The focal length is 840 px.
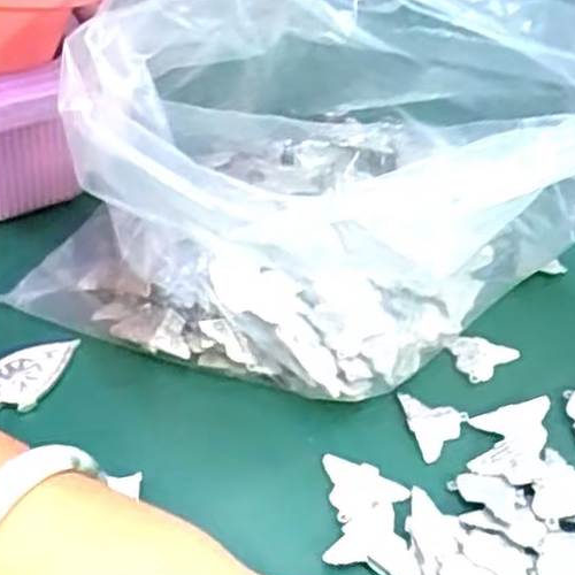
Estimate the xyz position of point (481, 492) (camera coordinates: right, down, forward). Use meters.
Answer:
(0.078, 0.082, 0.340)

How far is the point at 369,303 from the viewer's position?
396 mm

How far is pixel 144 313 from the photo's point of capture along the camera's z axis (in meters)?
0.397

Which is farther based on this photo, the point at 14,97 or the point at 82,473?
the point at 14,97

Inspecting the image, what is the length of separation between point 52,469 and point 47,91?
0.668 ft

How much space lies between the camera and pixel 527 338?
40.7 centimetres

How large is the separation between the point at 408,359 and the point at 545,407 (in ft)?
0.207

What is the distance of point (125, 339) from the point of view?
389 millimetres

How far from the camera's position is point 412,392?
1.240ft

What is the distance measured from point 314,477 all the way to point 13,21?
0.236m

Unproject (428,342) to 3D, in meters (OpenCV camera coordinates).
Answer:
(0.066, 0.026, 0.395)

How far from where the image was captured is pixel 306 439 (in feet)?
1.167

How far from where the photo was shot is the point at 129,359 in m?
0.384

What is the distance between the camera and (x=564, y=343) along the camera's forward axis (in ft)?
1.331

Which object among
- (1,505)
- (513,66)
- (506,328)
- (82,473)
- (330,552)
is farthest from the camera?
(506,328)

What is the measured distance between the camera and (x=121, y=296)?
40.4 cm

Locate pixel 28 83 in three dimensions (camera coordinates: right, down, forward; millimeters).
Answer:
(-120, -94, 386)

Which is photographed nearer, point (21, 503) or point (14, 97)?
point (21, 503)

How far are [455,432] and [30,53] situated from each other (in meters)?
0.261

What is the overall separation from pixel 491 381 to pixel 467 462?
0.049 m

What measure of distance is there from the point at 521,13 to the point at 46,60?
21.9cm

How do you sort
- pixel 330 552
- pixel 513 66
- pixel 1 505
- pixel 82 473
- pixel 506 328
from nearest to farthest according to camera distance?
pixel 1 505 → pixel 82 473 → pixel 330 552 → pixel 513 66 → pixel 506 328

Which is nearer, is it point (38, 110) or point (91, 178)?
point (91, 178)
